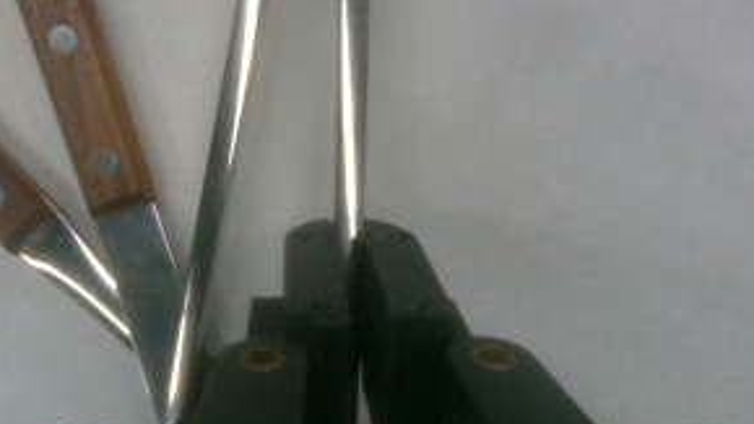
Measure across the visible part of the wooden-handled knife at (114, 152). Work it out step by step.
Actual span: about 1.4 cm
Opposite edges: (75, 166), (139, 145)
Apparent span = sqrt((139 - 75)^2 + (166 - 145)^2) = 67 px
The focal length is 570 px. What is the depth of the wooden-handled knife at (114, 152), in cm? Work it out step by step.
Depth = focal length * actual span / apparent span = 570 * 1.4 / 67 = 11.9 cm
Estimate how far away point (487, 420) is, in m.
0.058
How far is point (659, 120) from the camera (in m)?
0.114
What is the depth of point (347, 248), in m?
0.099
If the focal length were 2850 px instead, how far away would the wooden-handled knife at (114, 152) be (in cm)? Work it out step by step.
Depth = focal length * actual span / apparent span = 2850 * 1.4 / 67 = 59.6 cm
